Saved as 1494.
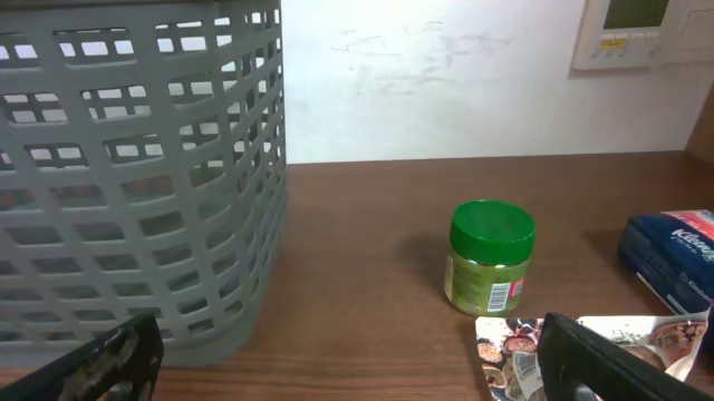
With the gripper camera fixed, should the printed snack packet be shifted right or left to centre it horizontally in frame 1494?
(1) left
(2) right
1
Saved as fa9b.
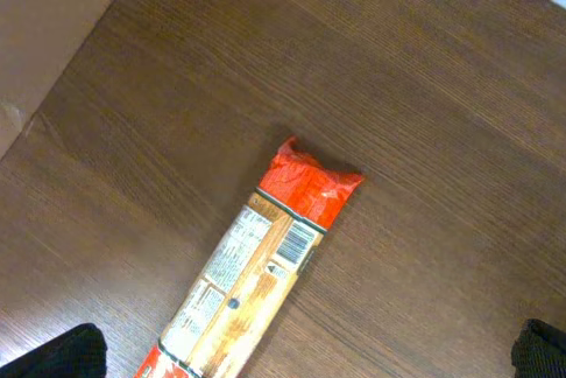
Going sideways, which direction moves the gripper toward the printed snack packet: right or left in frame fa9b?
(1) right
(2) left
2
